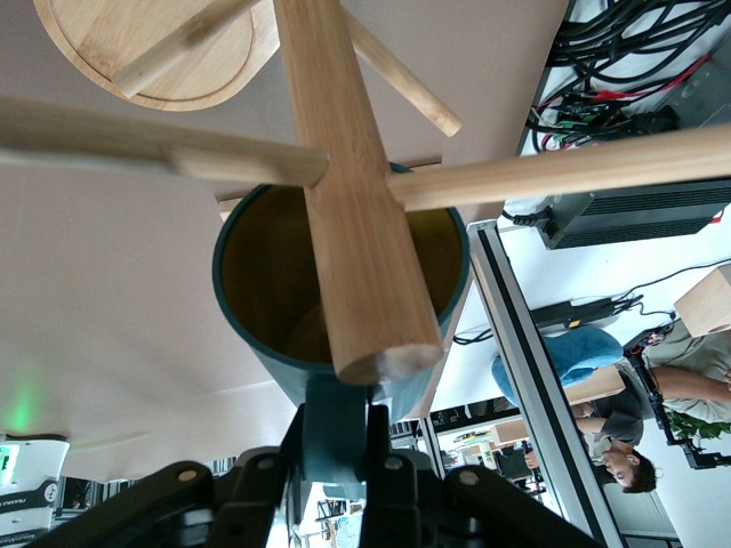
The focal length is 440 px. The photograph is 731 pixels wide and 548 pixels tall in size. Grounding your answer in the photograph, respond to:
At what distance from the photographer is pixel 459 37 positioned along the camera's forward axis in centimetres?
35.5

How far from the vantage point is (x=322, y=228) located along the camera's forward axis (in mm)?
107

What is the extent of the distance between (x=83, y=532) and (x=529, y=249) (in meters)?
0.69

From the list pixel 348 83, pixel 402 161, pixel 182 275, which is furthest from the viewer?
pixel 182 275

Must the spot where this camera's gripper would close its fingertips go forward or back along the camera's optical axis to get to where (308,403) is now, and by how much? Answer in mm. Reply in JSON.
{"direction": "back", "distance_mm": 42}

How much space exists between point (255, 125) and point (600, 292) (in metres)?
0.83

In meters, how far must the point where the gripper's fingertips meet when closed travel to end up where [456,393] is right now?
1.40

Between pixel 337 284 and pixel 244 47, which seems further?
pixel 244 47

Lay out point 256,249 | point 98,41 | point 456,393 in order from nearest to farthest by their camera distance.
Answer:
point 256,249, point 98,41, point 456,393

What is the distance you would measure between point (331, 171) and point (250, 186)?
0.36 m

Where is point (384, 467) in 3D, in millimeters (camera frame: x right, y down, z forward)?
(4, 50, 116)

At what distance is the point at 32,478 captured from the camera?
0.96 metres

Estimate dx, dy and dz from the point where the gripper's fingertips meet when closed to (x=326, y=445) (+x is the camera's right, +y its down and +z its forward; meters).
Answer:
(-0.001, -0.018, -0.047)

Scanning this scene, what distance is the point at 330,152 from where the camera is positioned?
11.6cm

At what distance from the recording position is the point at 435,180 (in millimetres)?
108

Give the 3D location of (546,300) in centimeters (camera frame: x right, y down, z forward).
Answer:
(37.0, 4.6, 92.1)

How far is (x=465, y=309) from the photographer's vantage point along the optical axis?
86.2cm

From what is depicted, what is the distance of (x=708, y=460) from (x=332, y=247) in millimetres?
1625

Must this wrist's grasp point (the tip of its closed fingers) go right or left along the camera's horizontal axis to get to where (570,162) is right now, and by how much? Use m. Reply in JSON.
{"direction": "right", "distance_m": 0.054}

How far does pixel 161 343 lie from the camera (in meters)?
0.71

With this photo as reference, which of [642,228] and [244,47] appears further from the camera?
[642,228]

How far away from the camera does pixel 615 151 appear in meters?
0.09

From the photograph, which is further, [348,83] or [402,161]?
[402,161]

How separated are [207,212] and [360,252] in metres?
0.41

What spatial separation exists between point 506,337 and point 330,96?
0.45 meters

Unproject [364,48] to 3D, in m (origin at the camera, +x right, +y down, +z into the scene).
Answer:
(-0.002, -0.096, 0.184)

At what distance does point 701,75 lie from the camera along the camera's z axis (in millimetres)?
434
